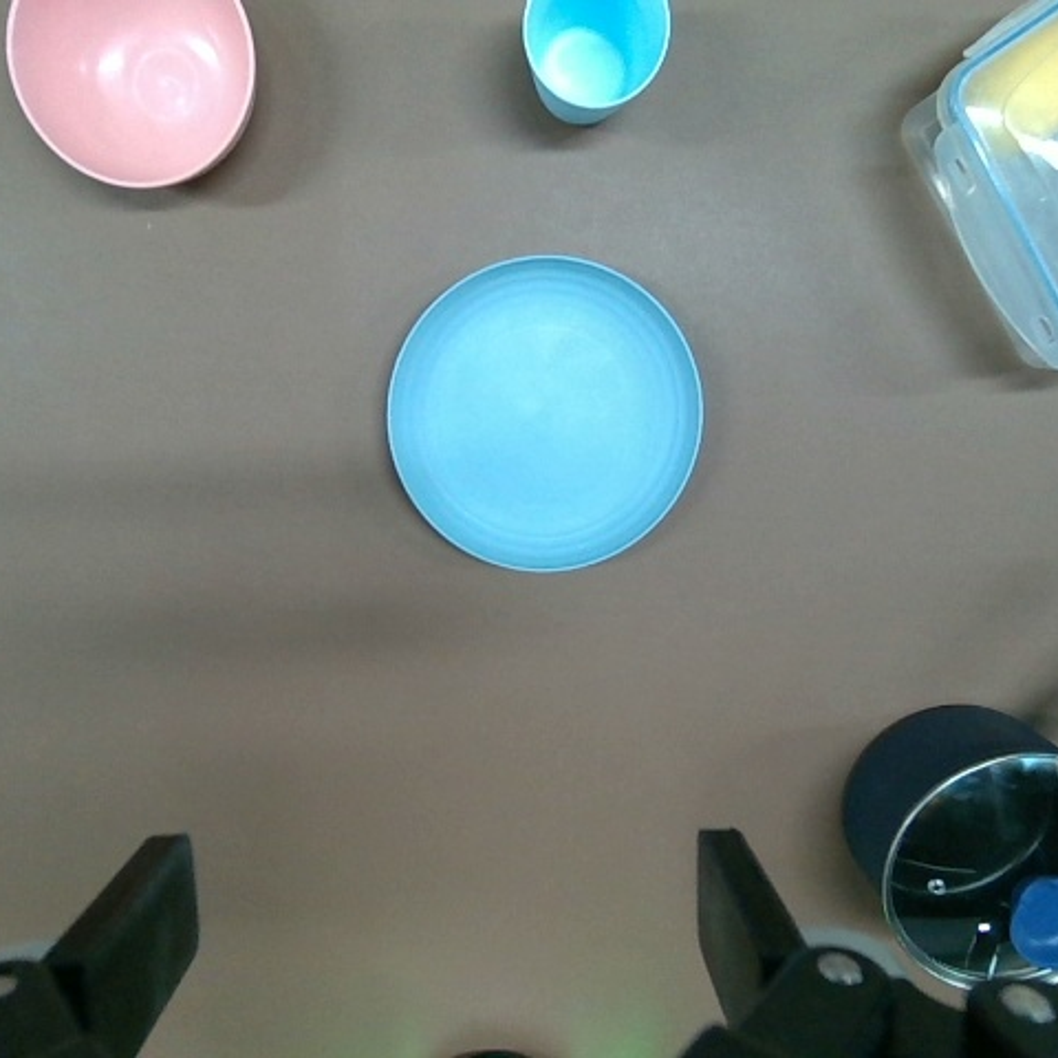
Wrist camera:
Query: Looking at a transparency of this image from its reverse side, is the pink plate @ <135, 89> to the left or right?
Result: Right.
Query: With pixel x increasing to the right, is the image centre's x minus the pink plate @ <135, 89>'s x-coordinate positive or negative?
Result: Positive.
